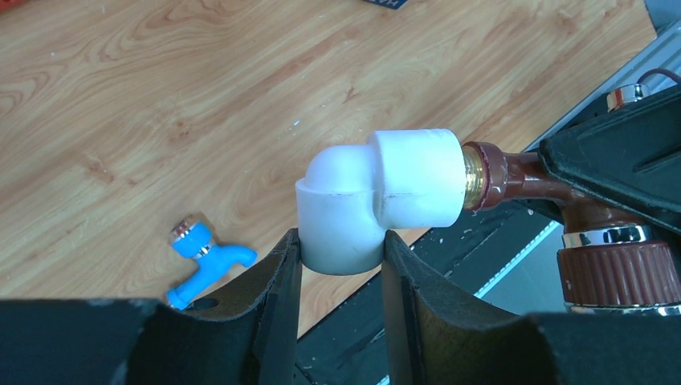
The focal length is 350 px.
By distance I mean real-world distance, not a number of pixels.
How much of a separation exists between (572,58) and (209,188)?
0.547 meters

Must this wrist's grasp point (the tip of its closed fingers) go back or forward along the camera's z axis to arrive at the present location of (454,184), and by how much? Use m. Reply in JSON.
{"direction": "back", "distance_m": 0.035}

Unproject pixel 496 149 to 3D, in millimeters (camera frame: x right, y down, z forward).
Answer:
(56, -17, 130)

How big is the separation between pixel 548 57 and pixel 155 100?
0.527 m

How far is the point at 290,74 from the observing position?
0.397 metres

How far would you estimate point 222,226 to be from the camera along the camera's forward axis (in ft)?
1.270

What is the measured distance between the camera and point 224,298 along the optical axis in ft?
0.251

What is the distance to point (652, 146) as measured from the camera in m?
0.127

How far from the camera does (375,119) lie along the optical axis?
0.431m

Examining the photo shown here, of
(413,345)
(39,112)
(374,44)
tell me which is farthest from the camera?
(374,44)

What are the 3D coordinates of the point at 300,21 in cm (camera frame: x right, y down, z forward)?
(-5.3, -20.1, 39.6)

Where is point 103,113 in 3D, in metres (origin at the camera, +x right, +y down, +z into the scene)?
(-0.246, -0.083, 0.346)

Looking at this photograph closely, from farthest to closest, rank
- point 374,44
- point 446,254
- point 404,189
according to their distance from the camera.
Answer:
point 446,254 → point 374,44 → point 404,189

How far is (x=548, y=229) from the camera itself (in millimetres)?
518

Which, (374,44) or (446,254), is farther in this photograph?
(446,254)

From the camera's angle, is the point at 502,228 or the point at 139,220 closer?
the point at 139,220

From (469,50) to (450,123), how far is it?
10.3 cm

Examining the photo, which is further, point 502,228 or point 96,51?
point 502,228

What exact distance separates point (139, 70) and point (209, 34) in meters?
0.081

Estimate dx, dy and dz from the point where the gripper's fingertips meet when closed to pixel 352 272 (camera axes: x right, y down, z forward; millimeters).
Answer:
(4, 11, -22)

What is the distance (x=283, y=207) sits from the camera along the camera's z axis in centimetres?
40.6

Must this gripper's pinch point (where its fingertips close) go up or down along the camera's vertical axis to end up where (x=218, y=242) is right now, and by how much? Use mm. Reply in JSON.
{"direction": "down", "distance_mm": 35}

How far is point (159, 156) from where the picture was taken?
36.4 cm

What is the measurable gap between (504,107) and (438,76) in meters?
0.113

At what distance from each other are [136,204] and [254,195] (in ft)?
0.393

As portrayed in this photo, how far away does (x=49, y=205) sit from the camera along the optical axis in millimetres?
338

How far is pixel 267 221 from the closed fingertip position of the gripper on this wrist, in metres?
0.268
